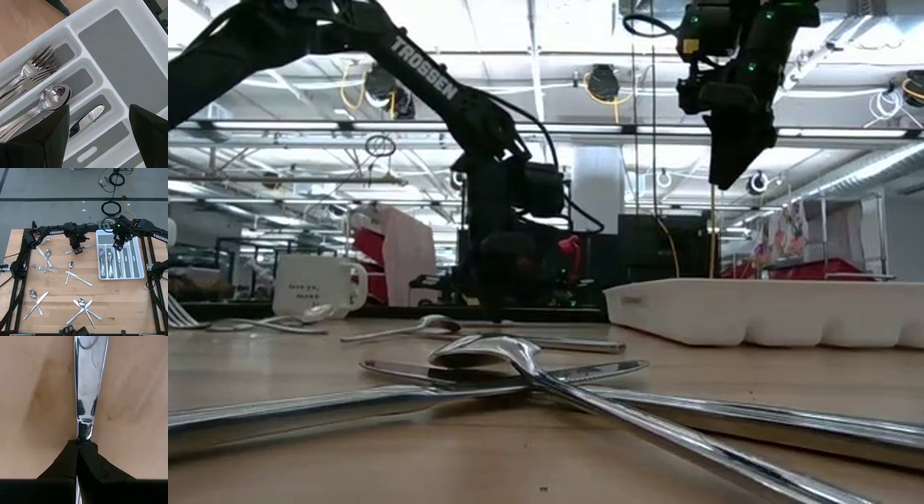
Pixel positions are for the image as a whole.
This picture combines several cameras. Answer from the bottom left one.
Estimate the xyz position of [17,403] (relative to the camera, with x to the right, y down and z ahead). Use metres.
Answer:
(-0.038, -0.009, 0.082)

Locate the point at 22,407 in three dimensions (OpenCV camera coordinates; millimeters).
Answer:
(-36, -7, 84)

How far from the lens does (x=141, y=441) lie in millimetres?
112

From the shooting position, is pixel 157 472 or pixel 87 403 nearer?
pixel 87 403

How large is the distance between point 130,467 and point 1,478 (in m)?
0.09

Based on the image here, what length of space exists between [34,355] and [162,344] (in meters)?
0.07

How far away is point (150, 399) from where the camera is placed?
0.339 feet

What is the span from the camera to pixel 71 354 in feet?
0.27

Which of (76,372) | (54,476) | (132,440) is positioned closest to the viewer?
(54,476)

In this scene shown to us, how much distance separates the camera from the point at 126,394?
0.10 metres

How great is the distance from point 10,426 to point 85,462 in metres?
0.05

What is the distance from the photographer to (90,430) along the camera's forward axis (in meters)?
0.10

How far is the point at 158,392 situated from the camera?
4.06 inches

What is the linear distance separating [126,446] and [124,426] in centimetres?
1.6

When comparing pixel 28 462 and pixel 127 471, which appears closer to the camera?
pixel 28 462

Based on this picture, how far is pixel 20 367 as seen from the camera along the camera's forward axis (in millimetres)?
77

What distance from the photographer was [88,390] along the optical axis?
8.8 cm
